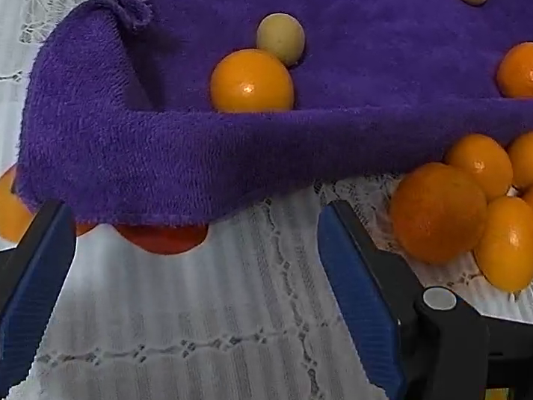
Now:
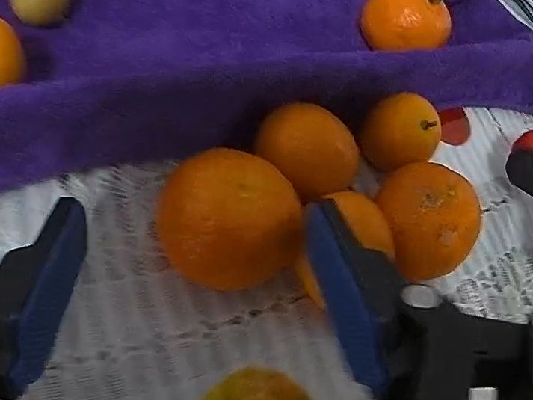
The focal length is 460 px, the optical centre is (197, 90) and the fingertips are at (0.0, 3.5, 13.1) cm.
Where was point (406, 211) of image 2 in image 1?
out of view
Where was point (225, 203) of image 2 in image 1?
[447, 195]
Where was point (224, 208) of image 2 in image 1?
[447, 199]
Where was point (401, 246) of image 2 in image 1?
out of view
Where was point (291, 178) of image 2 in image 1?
[479, 184]
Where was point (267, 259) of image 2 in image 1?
[466, 240]
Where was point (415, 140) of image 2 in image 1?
out of view
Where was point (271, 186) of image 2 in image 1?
[472, 187]
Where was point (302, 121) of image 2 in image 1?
[479, 146]
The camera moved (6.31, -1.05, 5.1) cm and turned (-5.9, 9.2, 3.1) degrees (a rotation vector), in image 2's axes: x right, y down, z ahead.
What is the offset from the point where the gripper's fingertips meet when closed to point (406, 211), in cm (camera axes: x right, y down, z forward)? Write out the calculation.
Same point in image 1: out of view, so can't triangulate
Estimated depth ≈ 13.4 cm
Right of the camera ≈ 6.7 cm
Down from the camera ≈ 3.9 cm
Offset = (right, down, depth) - fingertips = (6.7, 3.9, 13.4) - (0.0, 3.5, 13.1) = (6.7, 0.4, 0.3) cm
Is that point where the fingertips would close? no
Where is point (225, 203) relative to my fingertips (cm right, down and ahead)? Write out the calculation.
Same point in image 1: (447, 195)
Lens distortion: too large to triangulate
Estimated depth ≈ 11.7 cm
Right of the camera = (x - centre x) * depth / focal length = (225 - 197) * 11.7 / 460 = 0.7 cm
Down from the camera = (y - centre y) * depth / focal length = (203 - 90) * 11.7 / 460 = 2.9 cm
Offset = (right, down, depth) - fingertips = (0.7, 2.9, 11.7) - (0.0, 3.5, 13.1) = (0.7, -0.6, -1.4) cm
Is that point where the fingertips would close? yes
